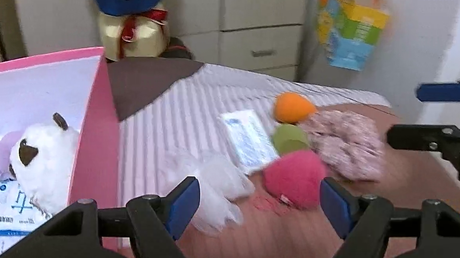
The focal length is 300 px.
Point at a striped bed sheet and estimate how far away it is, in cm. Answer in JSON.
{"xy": [183, 111], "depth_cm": 37.0}
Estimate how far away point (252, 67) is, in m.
1.180
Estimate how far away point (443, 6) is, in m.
0.537
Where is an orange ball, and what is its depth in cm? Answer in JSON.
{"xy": [294, 107], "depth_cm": 36.3}
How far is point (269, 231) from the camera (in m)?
0.252
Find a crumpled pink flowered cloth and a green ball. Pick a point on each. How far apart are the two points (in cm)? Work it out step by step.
Crumpled pink flowered cloth: pixel (345, 143), depth ≈ 30.9 cm
Green ball: pixel (290, 137), depth ≈ 30.6 cm
Difference across the image ≈ 6.2 cm
Depth difference = 30.9 − 30.6 = 0.3 cm
Straight-line distance = √(difference across the image² + depth difference²) = √(6.2² + 0.3²) = 6.2 cm
